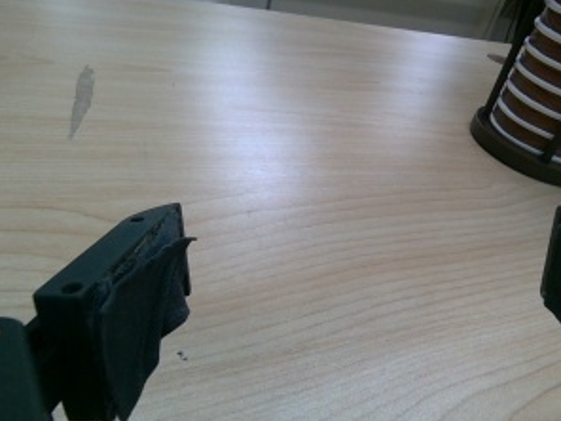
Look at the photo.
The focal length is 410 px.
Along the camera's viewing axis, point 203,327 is 5.8 in out.
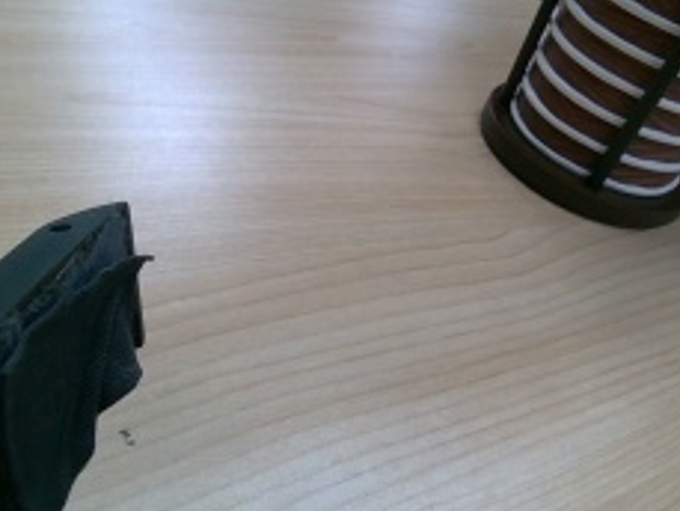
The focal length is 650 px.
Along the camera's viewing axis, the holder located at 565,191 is 10.9 in out.
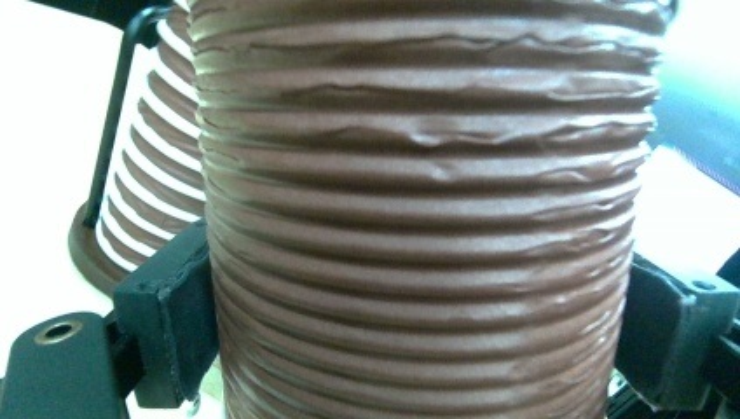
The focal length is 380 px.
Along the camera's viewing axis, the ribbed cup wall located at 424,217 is 1.8 in out.
